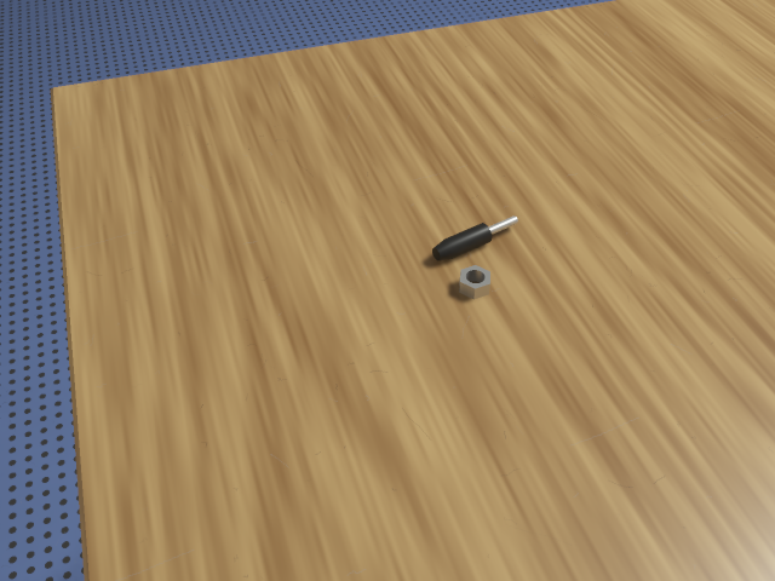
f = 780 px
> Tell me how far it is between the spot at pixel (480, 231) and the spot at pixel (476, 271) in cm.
2
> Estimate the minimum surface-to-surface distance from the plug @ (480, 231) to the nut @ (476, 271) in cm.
1
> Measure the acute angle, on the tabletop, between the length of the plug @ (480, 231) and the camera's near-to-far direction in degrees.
57
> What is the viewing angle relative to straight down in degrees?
45
